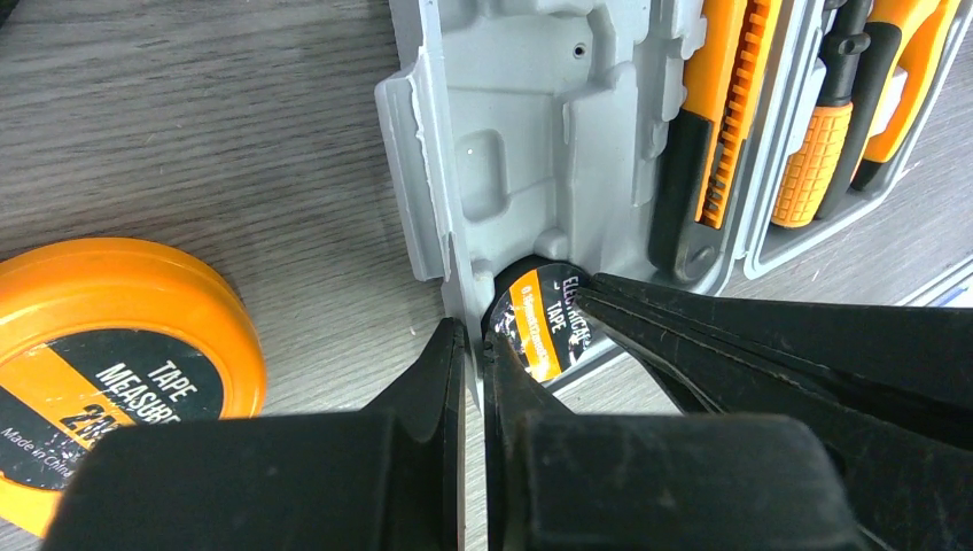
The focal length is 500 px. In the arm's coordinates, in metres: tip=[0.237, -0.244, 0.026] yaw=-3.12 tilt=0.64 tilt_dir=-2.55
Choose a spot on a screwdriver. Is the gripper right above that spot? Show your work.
Screwdriver: pixel (817, 155)
Going straight down, the gripper lands at: (448, 309)
Offset right in the picture ≈ 0.156 m
Offset up in the picture ≈ 0.033 m
Picture right, in the arm's axes = (cos(yaw), sin(yaw)) = (cos(-3.12), sin(-3.12)) = (-1.000, -0.022)
Picture up, in the arm's axes = (-sin(yaw), cos(yaw)) = (0.022, -1.000)
Move = offset right * picture right + offset up * picture up = 0.156 * (-1.000, -0.022) + 0.033 * (0.022, -1.000) = (-0.155, -0.036) m
Target = tip + move = (0.237, -0.244) + (-0.155, -0.036) = (0.082, -0.280) m
Length of the move = sqrt((-0.155)^2 + (-0.036)^2) = 0.159 m
Lined up (within 0.02 m)? 0.159 >= 0.02, so no
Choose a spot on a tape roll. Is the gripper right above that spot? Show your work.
Tape roll: pixel (537, 325)
Going straight down, the gripper lands at: (448, 309)
Offset right in the picture ≈ 0.021 m
Offset up in the picture ≈ 0.000 m
Picture right, in the arm's axes = (cos(yaw), sin(yaw)) = (cos(-3.12), sin(-3.12)) = (-1.000, -0.022)
Picture up, in the arm's axes = (-sin(yaw), cos(yaw)) = (0.022, -1.000)
Move = offset right * picture right + offset up * picture up = 0.021 * (-1.000, -0.022) + 0.000 * (0.022, -1.000) = (-0.021, 0.000) m
Target = tip + move = (0.237, -0.244) + (-0.021, 0.000) = (0.216, -0.244) m
Length of the move = sqrt((-0.021)^2 + 0.000^2) = 0.021 m
Lined up (within 0.02 m)? 0.021 >= 0.02, so no
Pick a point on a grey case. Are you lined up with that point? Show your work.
Grey case: pixel (539, 125)
Going straight down, the gripper lands at: (448, 309)
Offset right in the picture ≈ 0.024 m
Offset up in the picture ≈ 0.059 m
Picture right, in the arm's axes = (cos(yaw), sin(yaw)) = (cos(-3.12), sin(-3.12)) = (-1.000, -0.022)
Picture up, in the arm's axes = (-sin(yaw), cos(yaw)) = (0.022, -1.000)
Move = offset right * picture right + offset up * picture up = 0.024 * (-1.000, -0.022) + 0.059 * (0.022, -1.000) = (-0.023, -0.060) m
Target = tip + move = (0.237, -0.244) + (-0.023, -0.060) = (0.214, -0.304) m
Length of the move = sqrt((-0.023)^2 + (-0.060)^2) = 0.064 m
Lined up (within 0.02 m)? 0.064 >= 0.02, so no
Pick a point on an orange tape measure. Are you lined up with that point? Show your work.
Orange tape measure: pixel (110, 344)
Going straight down, the gripper lands at: (448, 309)
Offset right in the picture ≈ -0.081 m
Offset up in the picture ≈ 0.035 m (measured parallel to the ground, though from here the point appears below the landing spot)
Picture right, in the arm's axes = (cos(yaw), sin(yaw)) = (cos(-3.12), sin(-3.12)) = (-1.000, -0.022)
Picture up, in the arm's axes = (-sin(yaw), cos(yaw)) = (0.022, -1.000)
Move = offset right * picture right + offset up * picture up = -0.081 * (-1.000, -0.022) + 0.035 * (0.022, -1.000) = (0.082, -0.033) m
Target = tip + move = (0.237, -0.244) + (0.082, -0.033) = (0.319, -0.277) m
Length of the move = sqrt(0.082^2 + (-0.033)^2) = 0.088 m
Lined up (within 0.02 m)? 0.088 >= 0.02, so no
